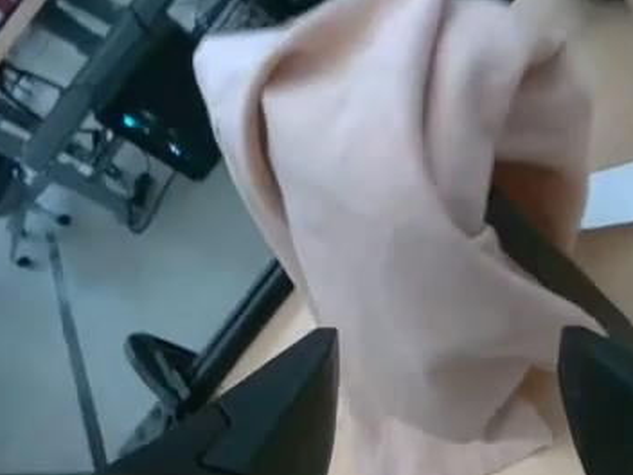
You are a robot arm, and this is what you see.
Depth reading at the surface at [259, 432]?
0.07 m.

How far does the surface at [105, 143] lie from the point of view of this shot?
2.66 m.

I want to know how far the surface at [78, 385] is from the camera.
Estimated at 2.42 m.

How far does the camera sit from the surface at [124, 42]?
Somewhere near 2.27 m.

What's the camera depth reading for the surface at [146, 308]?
2.33 m from the camera.

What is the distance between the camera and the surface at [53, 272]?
Maybe 3.11 m.

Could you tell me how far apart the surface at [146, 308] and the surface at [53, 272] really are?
My estimate is 1.03 m.

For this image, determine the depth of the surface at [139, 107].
2.30 m from the camera.

